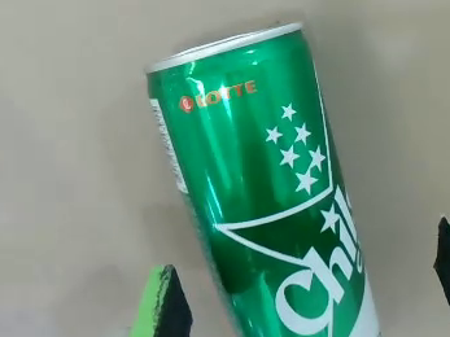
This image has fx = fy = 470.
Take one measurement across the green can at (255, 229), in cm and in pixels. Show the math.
Physical span ≈ 4.6 cm
Endpoints: (202, 243), (349, 205)
Span in pixels = √((349 - 202)² + (243 - 205)²) = 152 px
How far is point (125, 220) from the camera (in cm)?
18.9
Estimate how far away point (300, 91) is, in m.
0.123
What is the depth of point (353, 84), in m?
0.170
